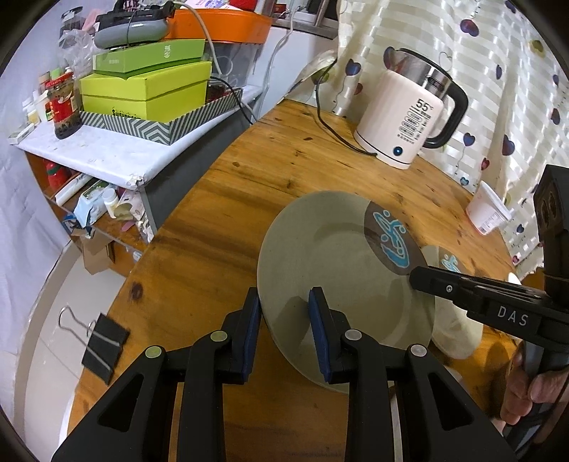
**Seen from the camera, which is farther off, point (x=225, y=139) or point (x=252, y=327)?**
point (x=225, y=139)

**Can you tell how far point (x=215, y=213) is from the camera?**
~209 mm

**How far away does point (x=391, y=236) sit from the point where this was shot?**
~169 mm

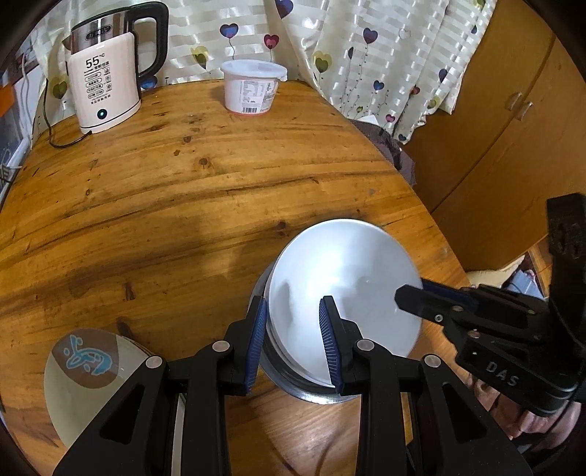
**Seen from the camera, which is farther off, point (x=319, y=130) or point (x=198, y=302)?**
point (x=319, y=130)

**Can you tell how far point (x=355, y=154) is from the camera?**
~360 mm

**How far away does point (x=179, y=264) sit from the point where this was shot?**
~196 mm

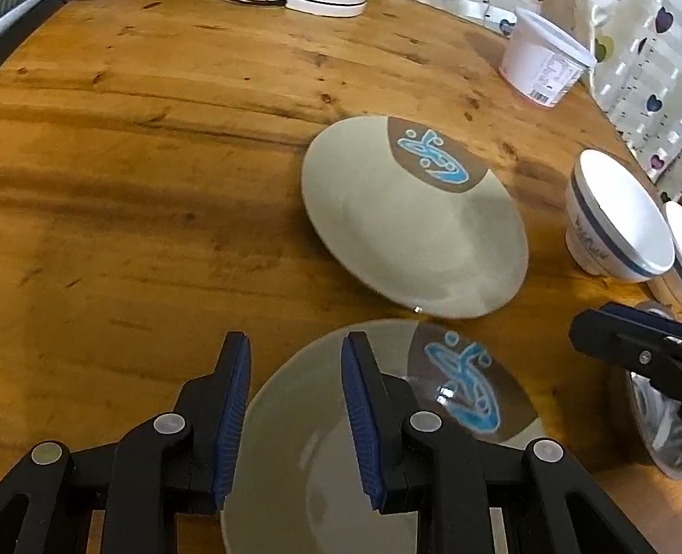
**Seen from the camera, which is farther off, point (x=535, y=115) or point (x=556, y=173)?**
point (x=535, y=115)

**Can you tell how far point (x=432, y=389) is from the camera?**
~178 mm

**How far away does point (x=467, y=85) sit from the point where this was shot?**
~391 mm

